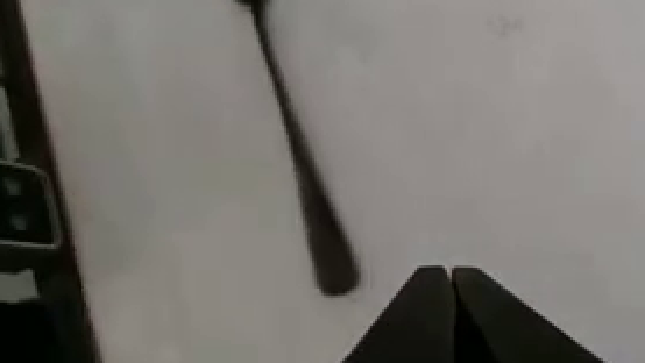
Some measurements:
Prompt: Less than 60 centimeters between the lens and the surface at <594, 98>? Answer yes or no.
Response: yes

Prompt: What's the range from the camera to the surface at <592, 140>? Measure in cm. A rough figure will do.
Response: 28 centimeters

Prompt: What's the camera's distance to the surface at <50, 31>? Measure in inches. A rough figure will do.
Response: 16 inches

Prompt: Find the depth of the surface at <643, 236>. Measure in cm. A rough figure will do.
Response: 27 centimeters

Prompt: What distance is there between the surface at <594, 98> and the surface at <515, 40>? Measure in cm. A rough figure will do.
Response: 4 centimeters

